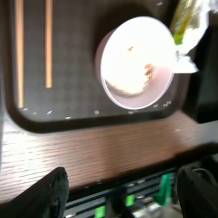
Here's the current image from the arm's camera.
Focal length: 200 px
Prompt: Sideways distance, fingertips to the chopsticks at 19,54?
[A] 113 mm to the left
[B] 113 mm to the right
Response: [A] 113 mm to the left

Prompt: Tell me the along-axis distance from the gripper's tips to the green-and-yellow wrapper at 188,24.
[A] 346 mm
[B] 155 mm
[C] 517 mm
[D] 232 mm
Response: [D] 232 mm

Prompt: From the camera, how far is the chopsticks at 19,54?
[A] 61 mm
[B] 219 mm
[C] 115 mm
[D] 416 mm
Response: [B] 219 mm

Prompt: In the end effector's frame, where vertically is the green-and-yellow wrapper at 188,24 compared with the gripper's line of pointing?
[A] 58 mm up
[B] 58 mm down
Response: [A] 58 mm up

